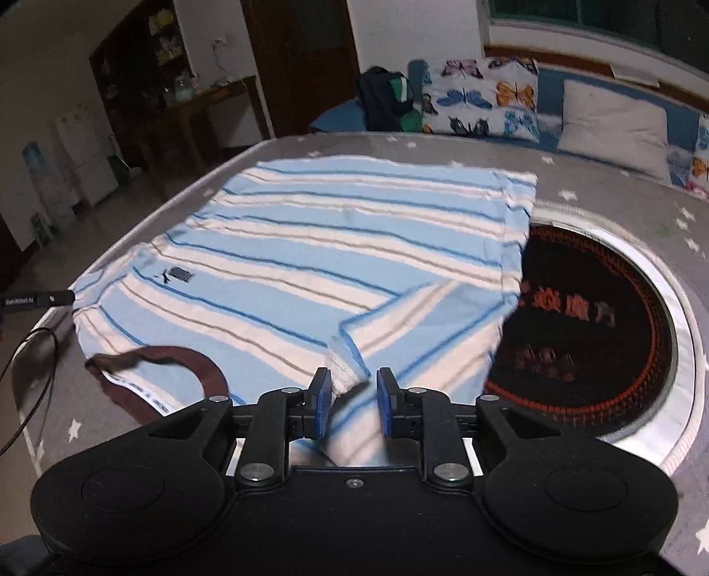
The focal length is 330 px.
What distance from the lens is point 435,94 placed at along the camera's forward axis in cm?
143.2

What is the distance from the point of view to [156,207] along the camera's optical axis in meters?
2.428

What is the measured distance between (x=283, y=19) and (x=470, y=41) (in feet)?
5.028

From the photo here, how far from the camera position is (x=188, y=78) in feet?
7.136

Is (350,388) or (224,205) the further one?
(224,205)

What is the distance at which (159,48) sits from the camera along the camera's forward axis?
91.33 inches

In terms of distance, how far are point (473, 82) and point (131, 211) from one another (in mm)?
2990

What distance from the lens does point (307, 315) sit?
25.8cm

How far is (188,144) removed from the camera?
187.2 cm

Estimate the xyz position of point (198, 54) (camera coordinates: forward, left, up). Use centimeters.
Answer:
(212.4, 139.4, 214.6)

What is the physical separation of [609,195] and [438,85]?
1443 millimetres

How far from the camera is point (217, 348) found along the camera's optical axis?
24.6cm

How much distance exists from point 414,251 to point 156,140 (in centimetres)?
436.5

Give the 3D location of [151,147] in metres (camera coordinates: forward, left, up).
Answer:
(3.307, 2.569, 1.872)

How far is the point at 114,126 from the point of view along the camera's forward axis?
325.1cm

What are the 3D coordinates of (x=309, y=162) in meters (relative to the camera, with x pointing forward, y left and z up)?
(0.480, 0.071, 0.206)

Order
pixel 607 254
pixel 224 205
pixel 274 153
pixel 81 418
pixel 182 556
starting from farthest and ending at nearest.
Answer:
pixel 274 153, pixel 224 205, pixel 607 254, pixel 81 418, pixel 182 556

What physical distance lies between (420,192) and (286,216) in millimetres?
159

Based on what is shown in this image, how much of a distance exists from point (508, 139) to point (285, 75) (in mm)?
1872

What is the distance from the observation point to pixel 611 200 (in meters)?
0.326

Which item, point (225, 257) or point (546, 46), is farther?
point (546, 46)

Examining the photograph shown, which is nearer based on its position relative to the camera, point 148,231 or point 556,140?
point 148,231

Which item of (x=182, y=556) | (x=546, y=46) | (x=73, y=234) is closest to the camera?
(x=182, y=556)
